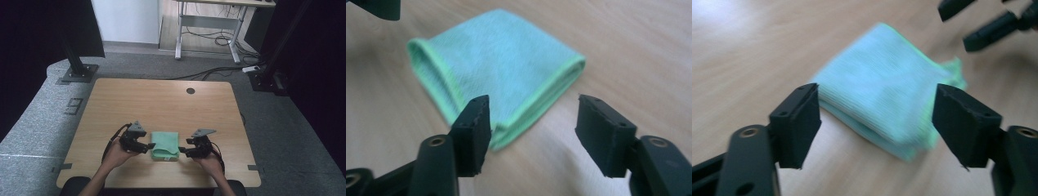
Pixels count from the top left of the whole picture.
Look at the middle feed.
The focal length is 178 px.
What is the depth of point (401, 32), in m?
0.262
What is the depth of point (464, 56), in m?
0.170
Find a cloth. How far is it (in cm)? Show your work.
Position in the image: (502, 66)
Edge pixels: (440, 112), (530, 23)
Span in pixels = √((530 - 440)² + (112 - 23)²) = 127 px
True span ≈ 12.5 cm
Distance from the camera = focal length · true span / span in pixels = 178 · 12.5 / 127 = 17.5 cm
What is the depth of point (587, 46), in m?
0.187
